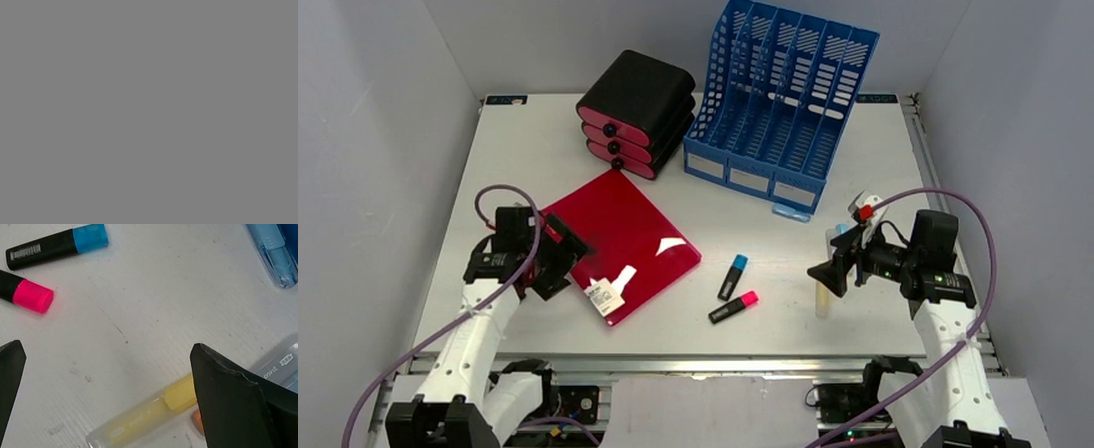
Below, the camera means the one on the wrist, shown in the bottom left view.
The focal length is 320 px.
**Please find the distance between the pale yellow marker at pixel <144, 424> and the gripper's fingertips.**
roughly 5.2 in

